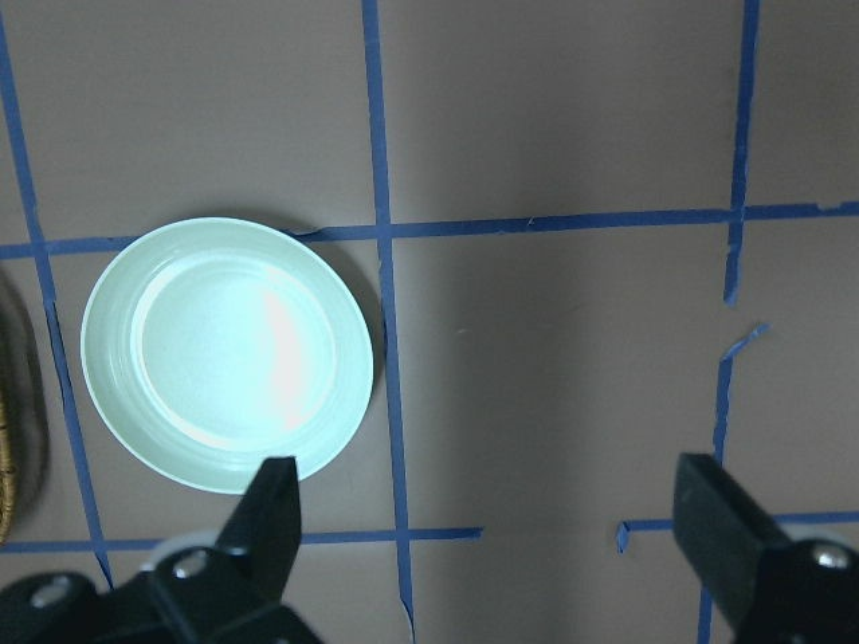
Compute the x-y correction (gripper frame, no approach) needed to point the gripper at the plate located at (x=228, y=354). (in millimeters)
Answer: To line the gripper up with the plate located at (x=228, y=354) in its own frame, it should move 167 millimeters left and 44 millimeters down.
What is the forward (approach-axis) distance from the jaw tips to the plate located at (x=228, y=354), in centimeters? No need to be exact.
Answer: Along the tool axis, the plate located at (x=228, y=354) sits beyond the tool tip by 28 centimeters.
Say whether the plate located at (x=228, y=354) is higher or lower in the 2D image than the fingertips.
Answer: In the 2D image, the plate located at (x=228, y=354) appears higher than the fingertips.
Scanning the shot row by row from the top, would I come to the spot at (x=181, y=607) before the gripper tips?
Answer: No.
